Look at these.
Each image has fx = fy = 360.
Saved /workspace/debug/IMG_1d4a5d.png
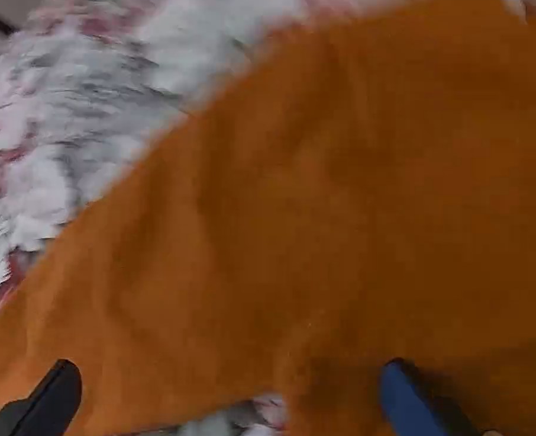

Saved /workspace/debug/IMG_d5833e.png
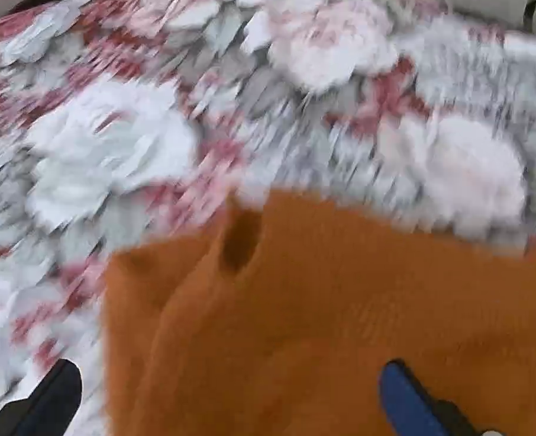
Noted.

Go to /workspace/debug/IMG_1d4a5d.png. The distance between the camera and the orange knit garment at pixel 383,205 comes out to 12.1 centimetres.
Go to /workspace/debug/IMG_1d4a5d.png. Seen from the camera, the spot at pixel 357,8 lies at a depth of 14.3 centimetres.
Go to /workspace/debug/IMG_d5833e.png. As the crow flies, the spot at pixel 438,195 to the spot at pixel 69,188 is 23.1 centimetres.
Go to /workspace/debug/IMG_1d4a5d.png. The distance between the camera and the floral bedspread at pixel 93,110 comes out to 19.6 centimetres.
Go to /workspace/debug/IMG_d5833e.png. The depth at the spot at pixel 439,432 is 6.9 centimetres.
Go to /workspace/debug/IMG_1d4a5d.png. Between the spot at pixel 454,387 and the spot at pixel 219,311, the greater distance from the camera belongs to the spot at pixel 219,311.
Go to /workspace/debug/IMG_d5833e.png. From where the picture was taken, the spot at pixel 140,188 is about 21.1 centimetres away.
